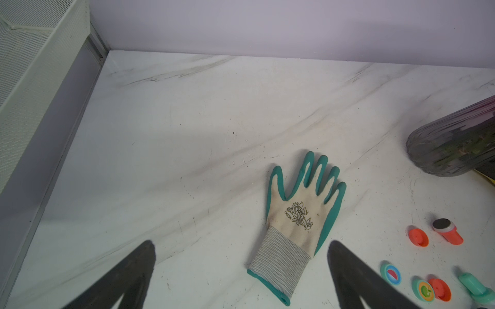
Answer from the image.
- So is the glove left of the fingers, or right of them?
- Right
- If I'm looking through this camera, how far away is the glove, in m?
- 0.286 m
